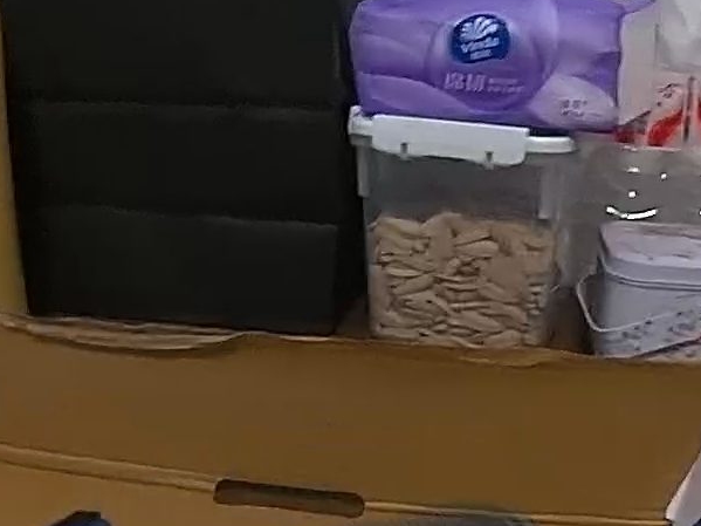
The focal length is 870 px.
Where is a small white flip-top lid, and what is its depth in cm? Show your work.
Pixel: (390, 132)
Endpoints: (348, 128), (556, 153)
Size in the image = sqrt((556 - 348)^2 + (153 - 128)^2) = 209 px
Physical size: about 10.6 cm
Depth = focal length * physical size / size in the image = 870 * 10.6 / 209 = 44.1 cm
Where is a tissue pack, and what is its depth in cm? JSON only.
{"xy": [494, 48], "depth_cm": 39.3}
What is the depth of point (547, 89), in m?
0.39
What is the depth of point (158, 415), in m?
0.33
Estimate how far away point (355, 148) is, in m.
0.47
